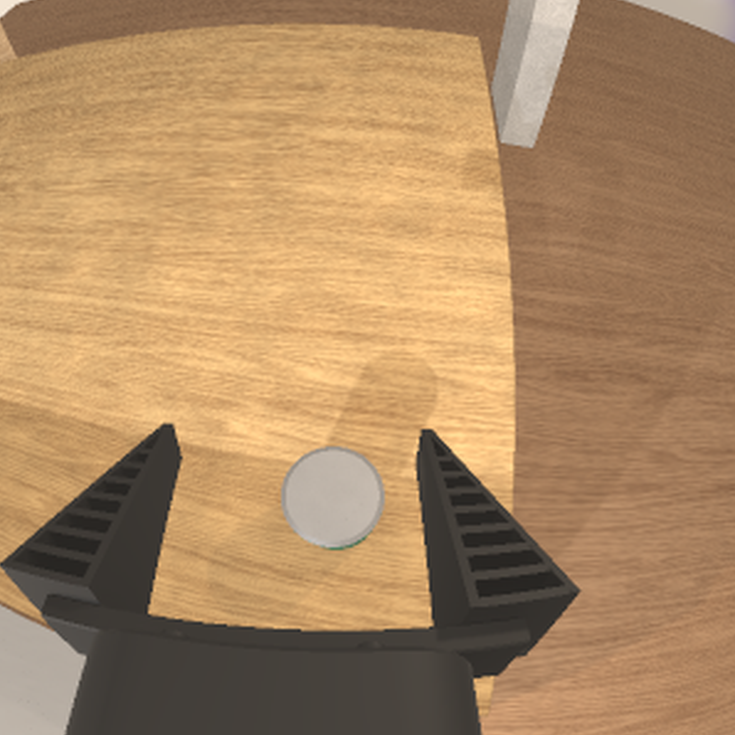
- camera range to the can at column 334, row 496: 12.7 inches
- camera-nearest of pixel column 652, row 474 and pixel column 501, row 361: pixel column 501, row 361
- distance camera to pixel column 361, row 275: 20.8 inches
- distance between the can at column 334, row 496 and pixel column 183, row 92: 28.7 inches
